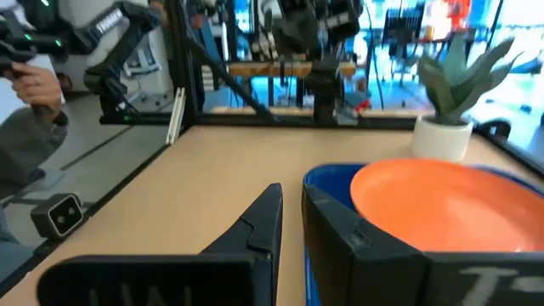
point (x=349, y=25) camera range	56.8 centimeters
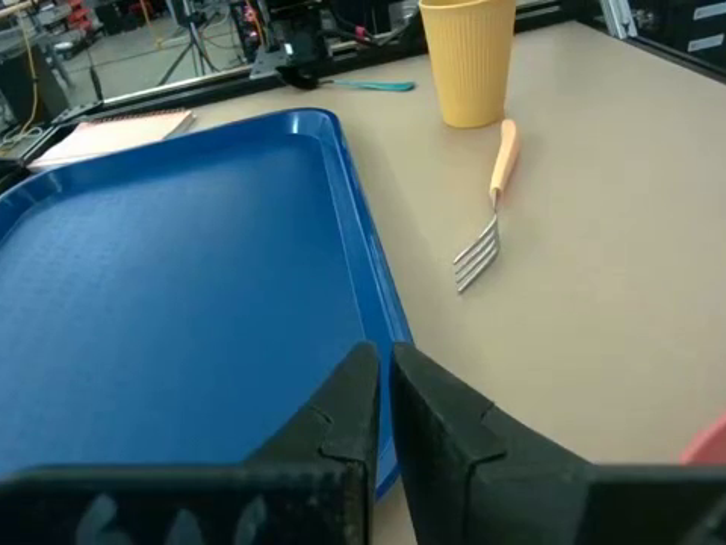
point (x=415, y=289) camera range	32.0 centimeters
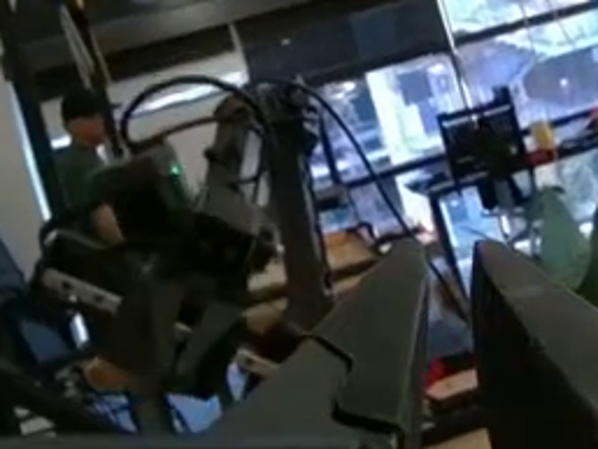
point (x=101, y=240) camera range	48.3 centimeters
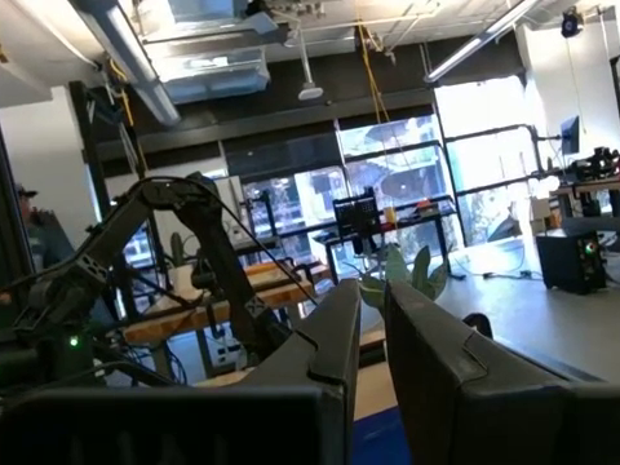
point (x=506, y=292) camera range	343.3 centimeters
